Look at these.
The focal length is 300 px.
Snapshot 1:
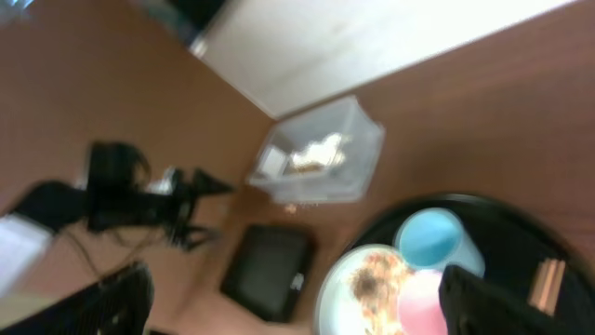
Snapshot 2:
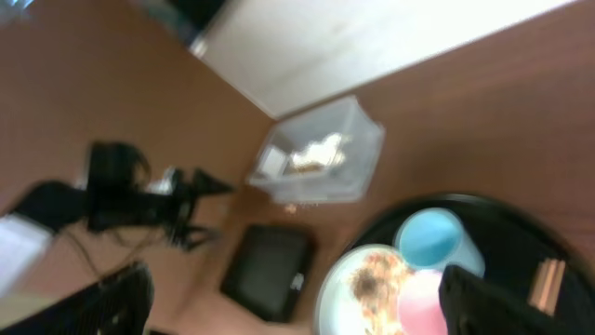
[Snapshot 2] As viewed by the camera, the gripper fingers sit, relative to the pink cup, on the left.
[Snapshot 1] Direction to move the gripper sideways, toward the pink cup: right.
